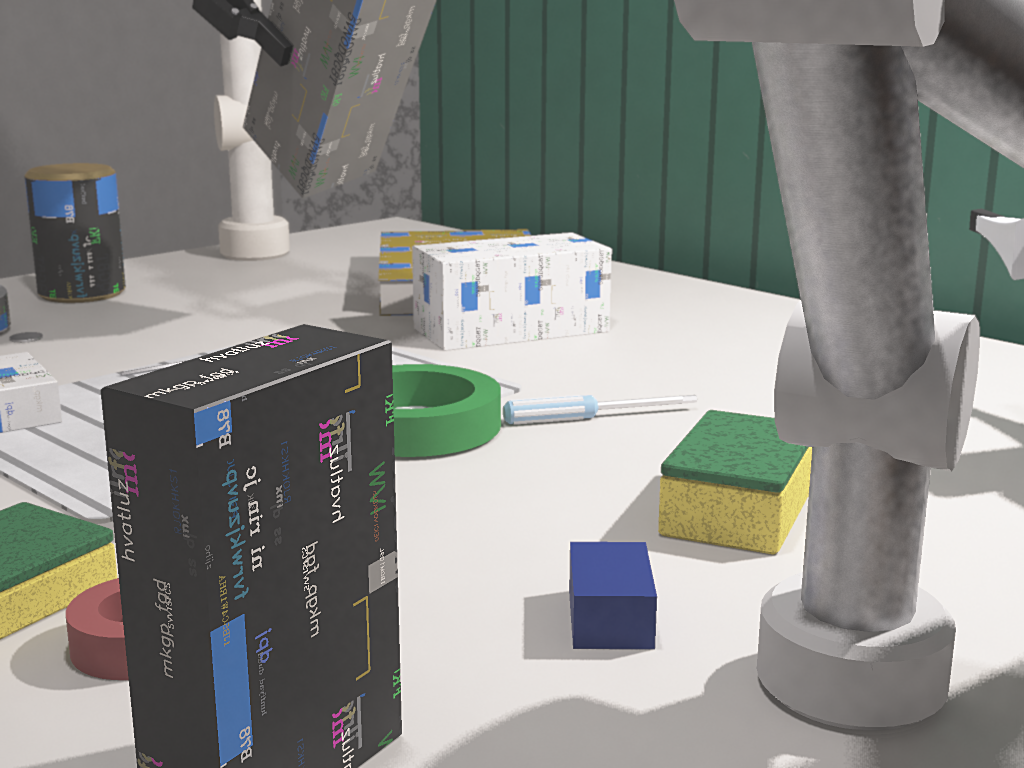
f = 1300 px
**how long the can near 75,232 is? A rough figure will do.**
12 cm

**Tell me how far into the scene the coin sits, measured from the camera. A rough figure will do.**
100 cm

**Do you know how wide the can near 75,232 is? A rough figure will do.**
7 cm

**Which one is closer to the lens, the can near 75,232 or the box near 259,553, in this image?**
the box

